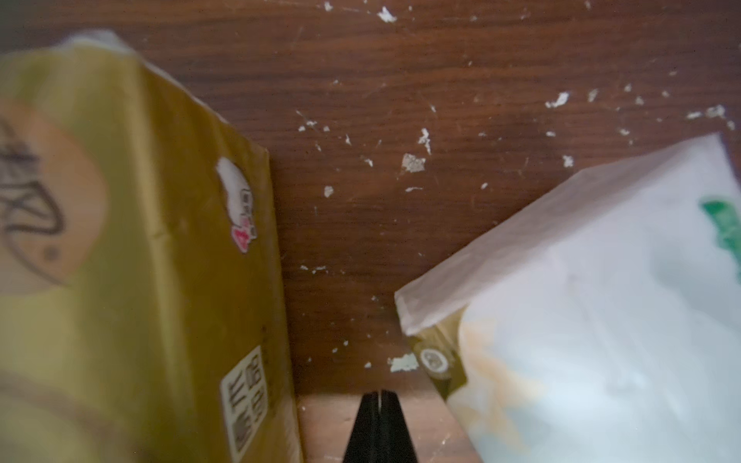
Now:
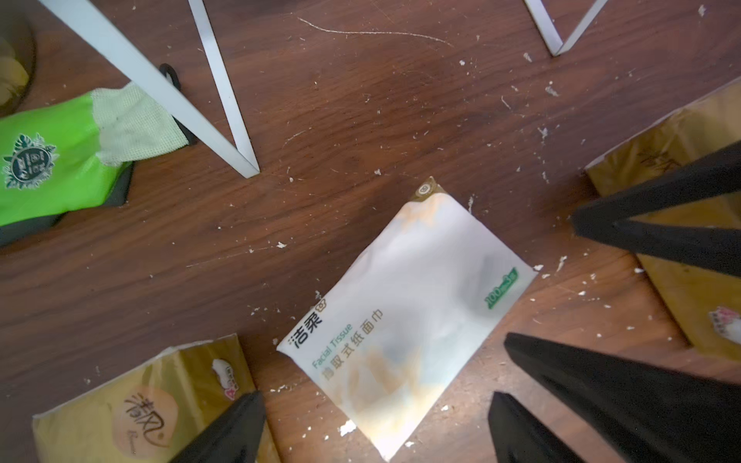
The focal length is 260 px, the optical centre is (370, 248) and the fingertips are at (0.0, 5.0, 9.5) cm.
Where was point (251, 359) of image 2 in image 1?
[283, 207]
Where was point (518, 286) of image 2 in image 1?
out of view
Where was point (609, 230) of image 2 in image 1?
out of view
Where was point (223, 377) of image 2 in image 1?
[234, 202]
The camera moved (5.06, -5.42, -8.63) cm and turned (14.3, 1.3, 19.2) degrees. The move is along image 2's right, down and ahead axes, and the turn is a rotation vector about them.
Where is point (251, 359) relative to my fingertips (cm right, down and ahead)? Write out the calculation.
Match in image 1: (283, 207)
Lens distortion: small, but non-square pixels can throw off triangulation
Depth ≈ 19.8 cm
Right of the camera ≈ -9.1 cm
Down from the camera ≈ 7.9 cm
From the fingertips = (right, down, depth) - fingertips = (-9.1, 7.9, 19.8) - (0.0, 5.0, 9.5) = (-9.1, 2.9, 10.3) cm
Between the fingers? no
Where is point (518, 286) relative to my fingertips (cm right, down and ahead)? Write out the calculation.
Match in image 1: out of view, so can't triangulate
Depth ≈ 15.2 cm
Right of the camera ≈ 8.7 cm
Down from the camera ≈ 2.0 cm
From the fingertips = (right, down, depth) - fingertips = (8.7, 2.0, 15.2) - (0.0, 5.0, 9.5) = (8.7, -3.0, 5.7) cm
Between the fingers? no
